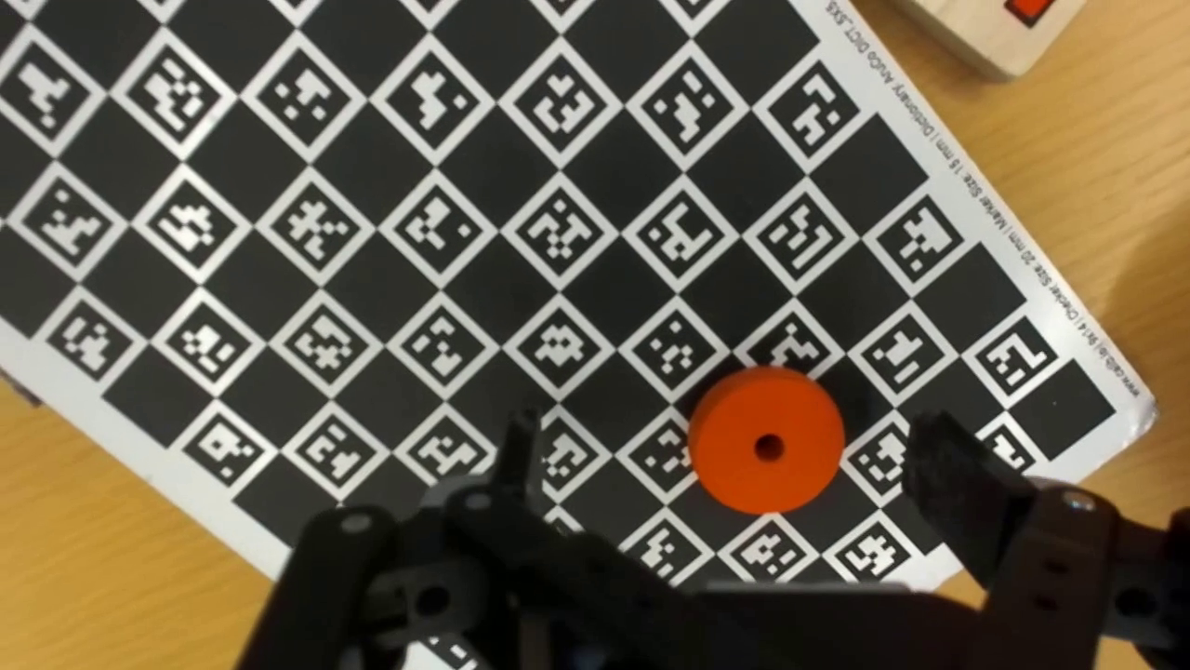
Width-wise, the orange disc at column 766, row 424 comes in at 0.04 metres.
Taking depth into account, the checkered board at column 394, row 220 and the orange disc at column 766, row 424 are 0.10 metres apart.
